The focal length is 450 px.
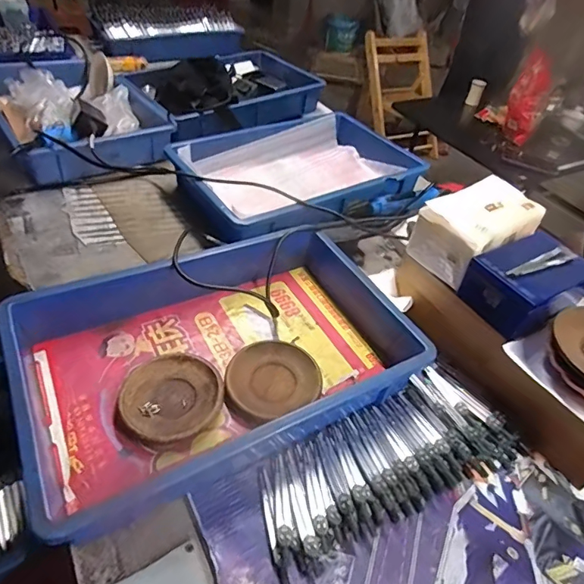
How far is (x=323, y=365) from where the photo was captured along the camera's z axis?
58.5 cm

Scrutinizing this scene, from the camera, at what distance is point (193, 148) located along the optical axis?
0.840m

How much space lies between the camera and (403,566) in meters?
0.433

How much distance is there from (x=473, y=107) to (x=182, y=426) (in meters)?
1.561

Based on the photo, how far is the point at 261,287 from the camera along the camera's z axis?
0.674 meters

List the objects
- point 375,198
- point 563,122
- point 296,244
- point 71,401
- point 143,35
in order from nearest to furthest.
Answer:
point 71,401, point 296,244, point 375,198, point 143,35, point 563,122

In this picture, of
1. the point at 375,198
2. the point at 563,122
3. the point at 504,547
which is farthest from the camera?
the point at 563,122

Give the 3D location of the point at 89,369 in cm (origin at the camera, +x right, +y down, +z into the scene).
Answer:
(-24.2, 9.2, 54.1)

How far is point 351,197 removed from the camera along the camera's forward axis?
0.784 m

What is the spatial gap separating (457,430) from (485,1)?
2.023 metres

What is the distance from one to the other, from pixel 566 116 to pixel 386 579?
1.550 m

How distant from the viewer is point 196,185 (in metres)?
0.739

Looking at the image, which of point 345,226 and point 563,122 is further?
point 563,122

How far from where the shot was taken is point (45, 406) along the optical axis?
498 millimetres

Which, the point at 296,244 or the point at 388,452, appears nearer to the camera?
the point at 388,452

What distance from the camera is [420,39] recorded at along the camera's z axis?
7.157 ft

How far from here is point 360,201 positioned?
80.5 cm

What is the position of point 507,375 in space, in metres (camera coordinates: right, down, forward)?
(0.262, 0.101, 0.547)

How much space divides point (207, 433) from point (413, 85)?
7.153 ft

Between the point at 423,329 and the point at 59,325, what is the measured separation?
480 millimetres

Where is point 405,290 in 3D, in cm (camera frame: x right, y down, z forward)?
(16.4, -0.2, 64.6)

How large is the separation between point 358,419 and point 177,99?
0.767 m

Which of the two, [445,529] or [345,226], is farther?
[345,226]
